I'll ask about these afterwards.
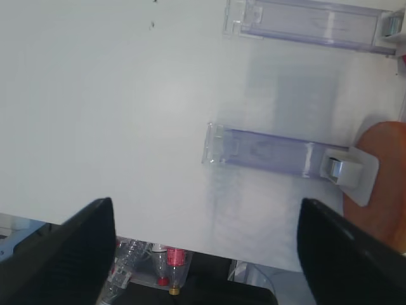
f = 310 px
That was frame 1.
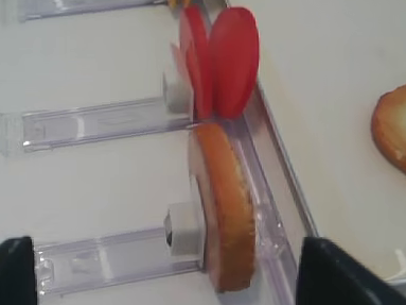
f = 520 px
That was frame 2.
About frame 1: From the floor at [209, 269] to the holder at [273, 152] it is 14.5 cm.
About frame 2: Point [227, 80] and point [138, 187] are 9.8 cm apart.
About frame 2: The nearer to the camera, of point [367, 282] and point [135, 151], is point [367, 282].
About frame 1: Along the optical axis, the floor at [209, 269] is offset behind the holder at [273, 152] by 4.6 cm.
